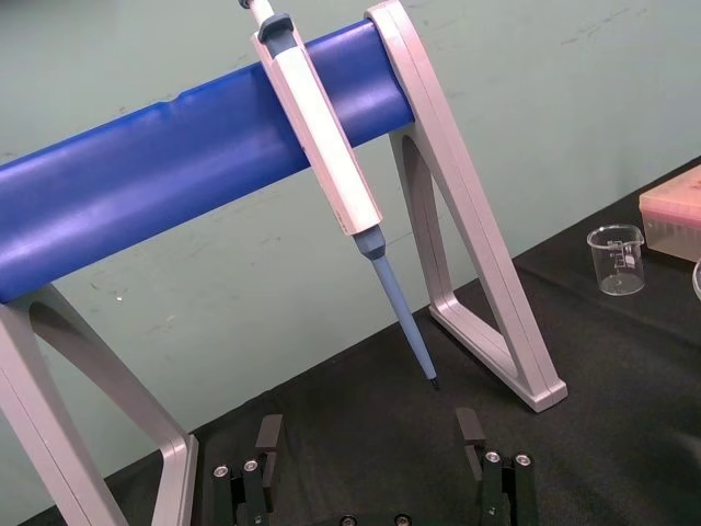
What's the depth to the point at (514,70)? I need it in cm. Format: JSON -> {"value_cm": 73.0}
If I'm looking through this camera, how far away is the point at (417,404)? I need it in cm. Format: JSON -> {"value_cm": 33.2}
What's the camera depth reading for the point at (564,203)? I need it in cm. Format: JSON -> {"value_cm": 85.0}
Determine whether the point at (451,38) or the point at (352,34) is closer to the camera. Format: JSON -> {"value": "point at (352,34)"}
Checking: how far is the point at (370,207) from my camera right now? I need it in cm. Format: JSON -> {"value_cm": 21.1}
